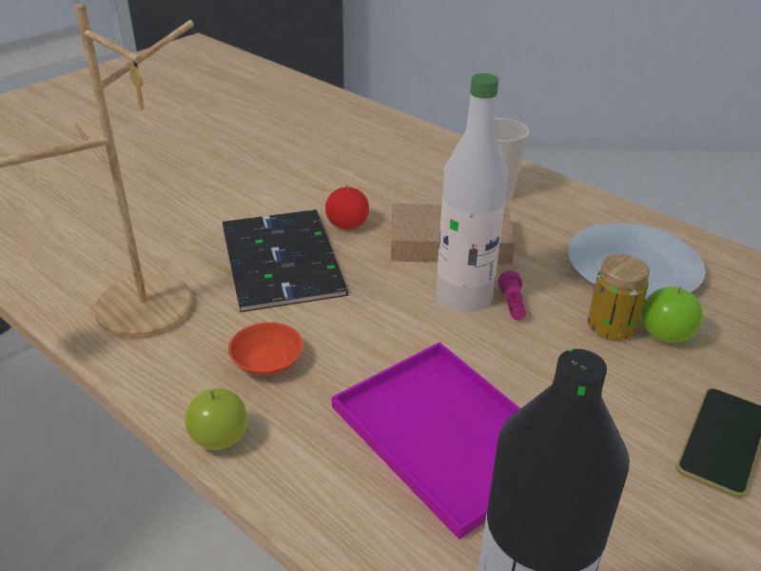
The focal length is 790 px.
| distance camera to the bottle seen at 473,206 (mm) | 925 |
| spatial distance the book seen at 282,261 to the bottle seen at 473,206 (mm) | 301 |
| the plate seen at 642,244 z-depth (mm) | 1141 |
